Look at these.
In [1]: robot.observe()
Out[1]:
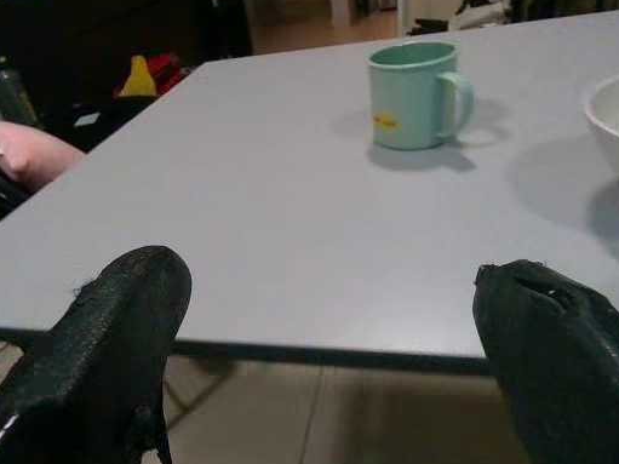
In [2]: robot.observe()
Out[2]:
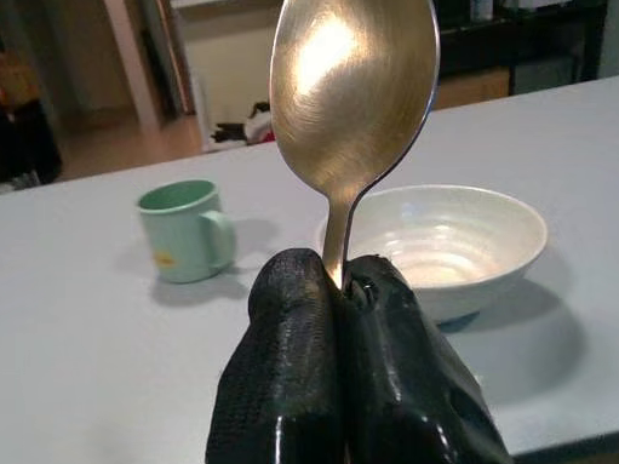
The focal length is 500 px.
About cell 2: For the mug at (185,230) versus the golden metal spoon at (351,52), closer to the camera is the golden metal spoon.
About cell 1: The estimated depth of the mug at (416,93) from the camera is 41 centimeters.
